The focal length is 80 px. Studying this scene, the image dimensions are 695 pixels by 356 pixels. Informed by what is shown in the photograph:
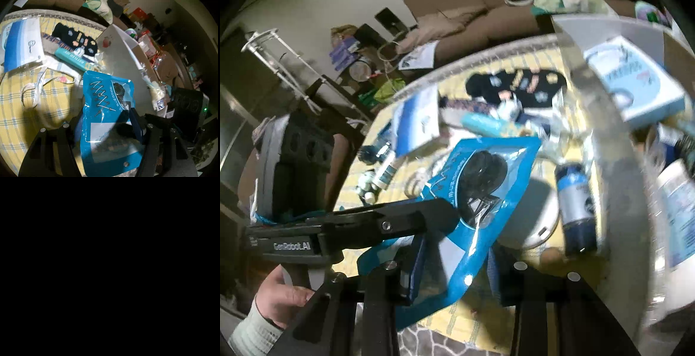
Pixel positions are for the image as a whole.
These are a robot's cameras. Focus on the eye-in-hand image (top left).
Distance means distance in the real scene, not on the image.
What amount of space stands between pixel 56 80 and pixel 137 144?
0.203 meters

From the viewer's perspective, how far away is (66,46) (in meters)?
0.203

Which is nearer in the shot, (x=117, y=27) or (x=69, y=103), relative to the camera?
(x=69, y=103)

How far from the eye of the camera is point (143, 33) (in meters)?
0.636

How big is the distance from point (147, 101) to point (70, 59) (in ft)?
0.720

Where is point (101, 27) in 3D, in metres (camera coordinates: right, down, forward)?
(-0.047, -0.415, 0.465)

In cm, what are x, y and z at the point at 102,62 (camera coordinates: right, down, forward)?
(-2.2, -9.8, 30.7)

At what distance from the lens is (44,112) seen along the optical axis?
0.401 ft

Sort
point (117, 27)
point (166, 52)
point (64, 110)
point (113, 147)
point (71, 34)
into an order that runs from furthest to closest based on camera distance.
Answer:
point (166, 52) → point (117, 27) → point (71, 34) → point (64, 110) → point (113, 147)

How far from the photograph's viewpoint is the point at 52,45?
157 mm

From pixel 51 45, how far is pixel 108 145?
9.56 inches

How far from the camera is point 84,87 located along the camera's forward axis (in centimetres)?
12.1

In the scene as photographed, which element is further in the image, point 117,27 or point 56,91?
point 117,27

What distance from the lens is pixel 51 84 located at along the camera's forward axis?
0.505 ft

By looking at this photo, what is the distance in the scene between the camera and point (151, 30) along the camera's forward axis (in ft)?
6.251

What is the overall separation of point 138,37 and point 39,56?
2.364ft

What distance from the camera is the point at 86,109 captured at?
10.9 centimetres
